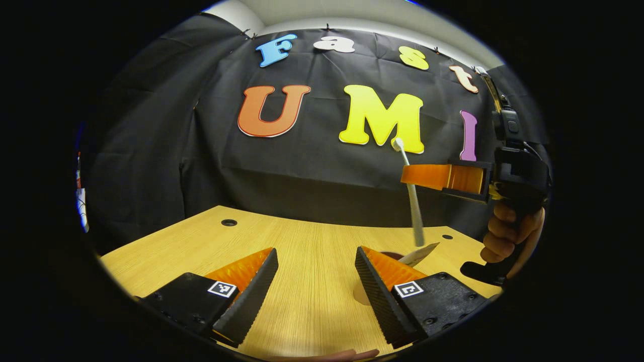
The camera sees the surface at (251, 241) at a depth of 36 centimetres.
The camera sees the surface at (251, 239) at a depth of 37 centimetres.
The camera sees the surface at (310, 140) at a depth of 56 centimetres.
